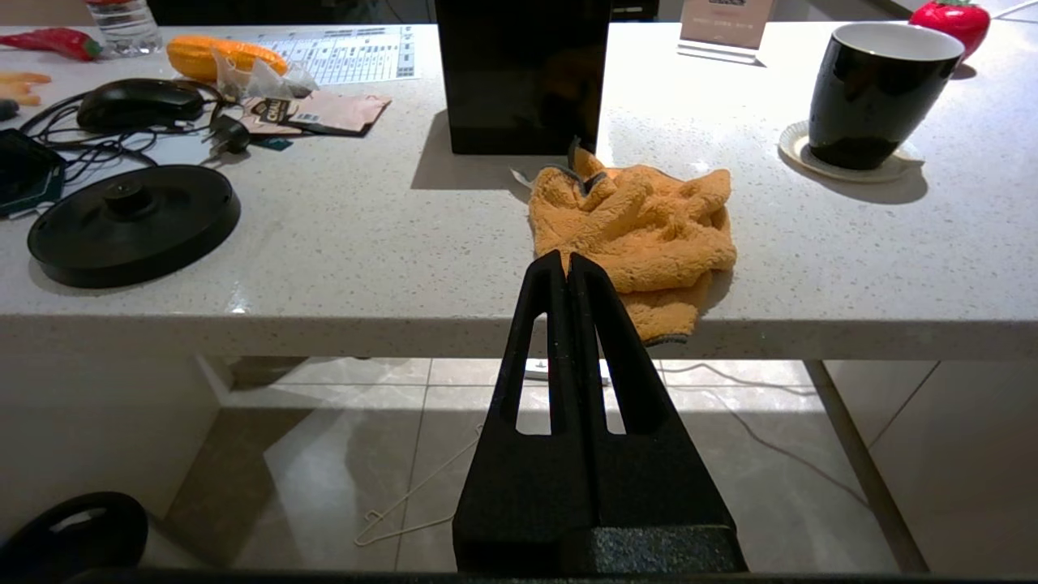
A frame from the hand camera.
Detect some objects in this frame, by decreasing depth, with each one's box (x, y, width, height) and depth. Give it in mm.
1. red chili pepper: [0, 28, 102, 33], 691 mm
2. orange toy corn: [166, 36, 122, 46], 596 mm
3. black computer mouse: [77, 79, 127, 54], 525 mm
4. white coaster: [778, 121, 146, 62], 493 mm
5. black box: [435, 0, 176, 155], 438 mm
6. black cup: [809, 22, 155, 148], 398 mm
7. black round kettle base: [28, 165, 213, 123], 377 mm
8. orange cloth: [530, 148, 206, 197], 363 mm

